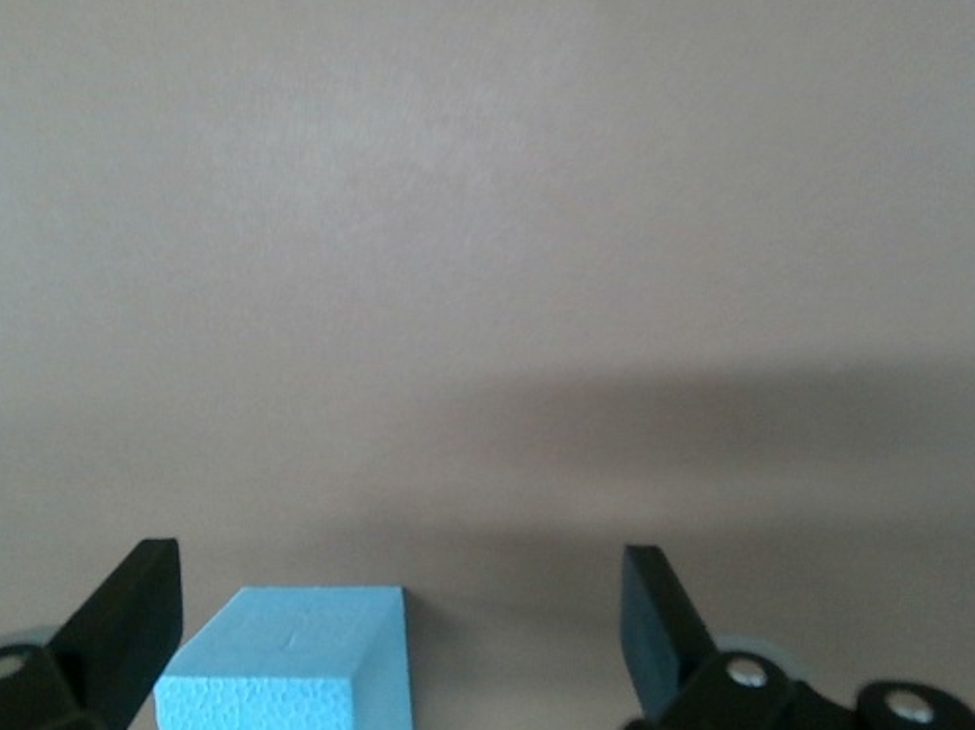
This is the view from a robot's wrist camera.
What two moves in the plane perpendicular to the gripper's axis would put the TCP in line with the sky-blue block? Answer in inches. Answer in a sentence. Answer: The lateral and vertical move bringing the gripper in line with the sky-blue block is 1.3 in left and 1.8 in down.
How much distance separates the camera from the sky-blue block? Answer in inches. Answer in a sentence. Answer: The picture puts the sky-blue block at a depth of 7.9 in.
